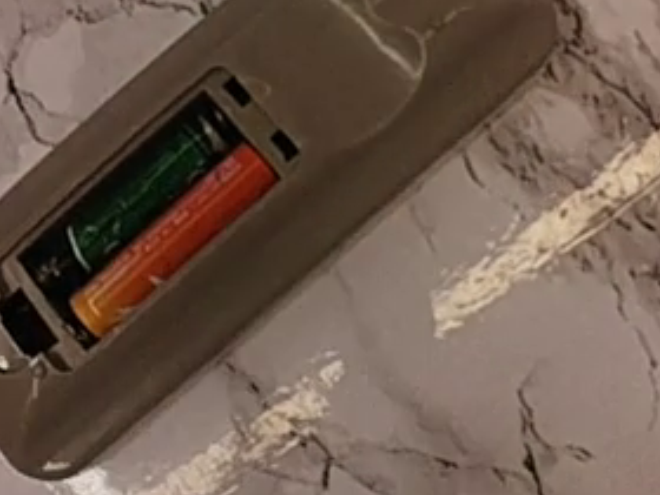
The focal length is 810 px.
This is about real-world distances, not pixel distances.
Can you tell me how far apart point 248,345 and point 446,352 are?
0.04 metres

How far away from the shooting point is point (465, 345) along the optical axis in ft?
0.50

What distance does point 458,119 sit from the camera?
0.449 ft

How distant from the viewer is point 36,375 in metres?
0.13

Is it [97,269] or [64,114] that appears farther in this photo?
[64,114]

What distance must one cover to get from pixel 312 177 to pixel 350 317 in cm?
3.2

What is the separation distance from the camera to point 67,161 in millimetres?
138

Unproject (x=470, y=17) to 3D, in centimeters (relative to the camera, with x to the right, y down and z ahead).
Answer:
(2.5, -4.0, 13.8)

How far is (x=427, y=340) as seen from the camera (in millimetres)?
152

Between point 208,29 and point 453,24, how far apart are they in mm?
44

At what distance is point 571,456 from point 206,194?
0.274 ft

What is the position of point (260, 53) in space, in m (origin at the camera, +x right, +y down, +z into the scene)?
(-0.012, -0.034, 0.138)

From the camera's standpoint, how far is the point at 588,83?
6.10 inches

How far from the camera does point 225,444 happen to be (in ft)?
0.50

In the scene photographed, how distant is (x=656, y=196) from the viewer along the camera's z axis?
0.15m

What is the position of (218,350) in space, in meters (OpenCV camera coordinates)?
(-0.020, 0.018, 0.142)

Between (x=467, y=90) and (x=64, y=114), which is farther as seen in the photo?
(x=64, y=114)

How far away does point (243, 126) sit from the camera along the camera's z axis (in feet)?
0.45

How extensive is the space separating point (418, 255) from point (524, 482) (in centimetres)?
4.8

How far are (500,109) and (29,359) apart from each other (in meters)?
0.10
